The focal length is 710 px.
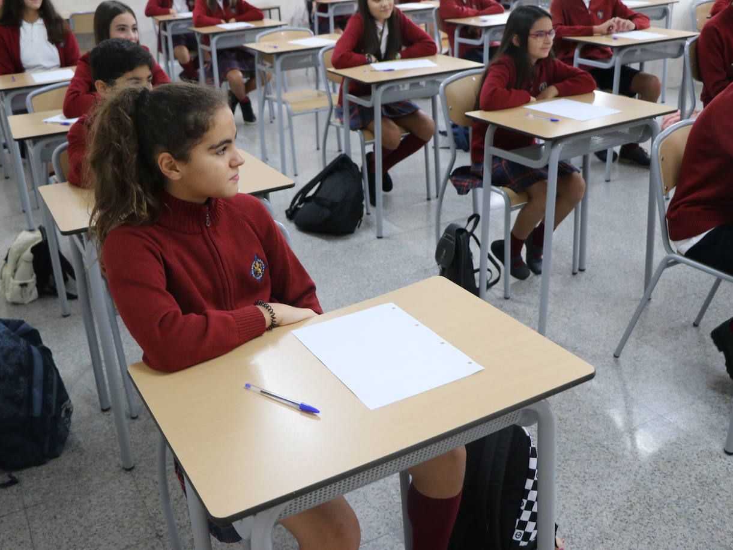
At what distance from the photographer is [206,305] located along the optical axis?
4.37 ft

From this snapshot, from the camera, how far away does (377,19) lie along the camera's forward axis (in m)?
3.72

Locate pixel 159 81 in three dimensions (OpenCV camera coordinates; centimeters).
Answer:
(-80, -74, 273)

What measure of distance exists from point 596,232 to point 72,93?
232 cm

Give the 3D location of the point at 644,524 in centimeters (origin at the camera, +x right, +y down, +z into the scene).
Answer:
(66, 59, 166)

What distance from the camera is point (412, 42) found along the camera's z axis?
3897 mm

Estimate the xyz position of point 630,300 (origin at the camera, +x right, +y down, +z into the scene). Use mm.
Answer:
(1003, 97, 2672)

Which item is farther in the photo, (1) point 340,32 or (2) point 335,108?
(1) point 340,32

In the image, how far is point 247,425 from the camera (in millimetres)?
1023

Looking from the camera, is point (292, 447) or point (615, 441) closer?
point (292, 447)

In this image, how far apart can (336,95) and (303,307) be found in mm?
2948

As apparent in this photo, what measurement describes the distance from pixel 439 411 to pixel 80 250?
1190 millimetres

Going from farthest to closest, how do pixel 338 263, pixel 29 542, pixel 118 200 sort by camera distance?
pixel 338 263
pixel 29 542
pixel 118 200

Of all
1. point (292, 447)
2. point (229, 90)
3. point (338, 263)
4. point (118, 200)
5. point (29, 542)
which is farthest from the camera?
point (229, 90)

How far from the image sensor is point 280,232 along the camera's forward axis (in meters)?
1.46

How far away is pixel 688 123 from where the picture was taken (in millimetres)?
2122

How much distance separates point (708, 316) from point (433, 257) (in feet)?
3.71

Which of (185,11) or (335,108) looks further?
(185,11)

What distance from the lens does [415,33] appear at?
3865 mm

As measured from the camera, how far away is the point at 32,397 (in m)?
1.92

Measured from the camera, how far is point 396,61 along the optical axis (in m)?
3.64

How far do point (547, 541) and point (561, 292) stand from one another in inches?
64.8

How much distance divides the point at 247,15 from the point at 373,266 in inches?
127
